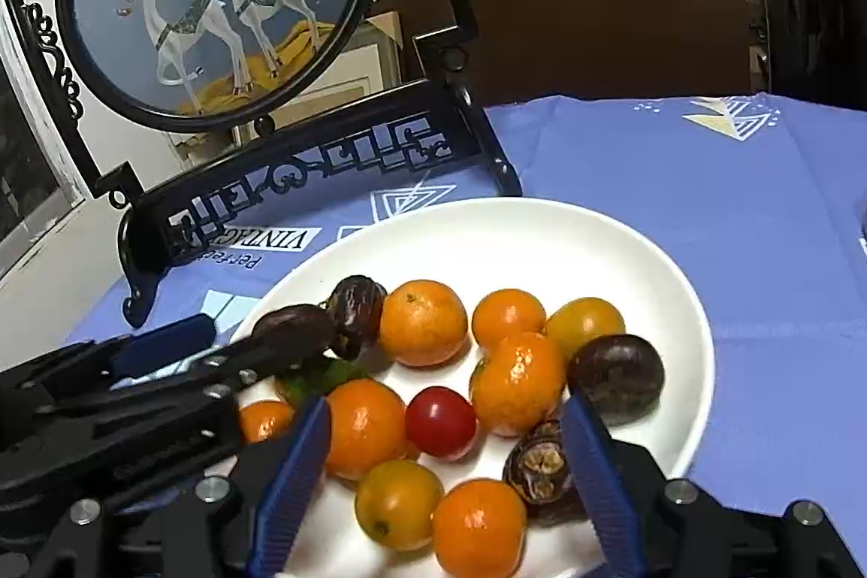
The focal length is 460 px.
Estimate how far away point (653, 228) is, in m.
0.289
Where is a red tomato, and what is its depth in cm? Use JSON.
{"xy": [441, 421], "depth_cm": 17.9}
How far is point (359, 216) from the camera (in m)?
0.409
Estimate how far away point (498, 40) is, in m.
0.965
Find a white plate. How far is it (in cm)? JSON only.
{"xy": [518, 232], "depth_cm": 29.0}
